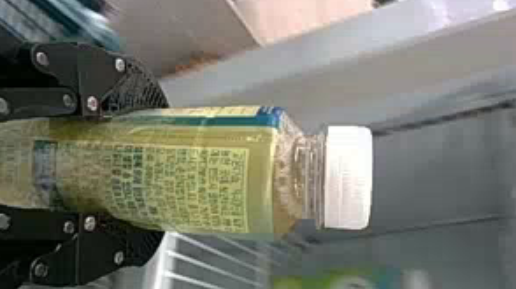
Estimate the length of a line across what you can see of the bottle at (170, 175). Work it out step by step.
True size ≈ 4.7 cm
Edges: (170, 109), (170, 230)
Apparent size = 230 - 109 = 121 px
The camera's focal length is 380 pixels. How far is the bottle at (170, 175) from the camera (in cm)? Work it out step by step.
Distance from the camera = focal length · true size / apparent size = 380 · 4.7 / 121 = 14.8 cm
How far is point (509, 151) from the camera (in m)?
0.353
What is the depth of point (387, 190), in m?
0.431
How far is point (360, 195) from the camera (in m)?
0.136
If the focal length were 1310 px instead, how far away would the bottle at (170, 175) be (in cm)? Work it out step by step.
Distance from the camera = focal length · true size / apparent size = 1310 · 4.7 / 121 = 50.9 cm
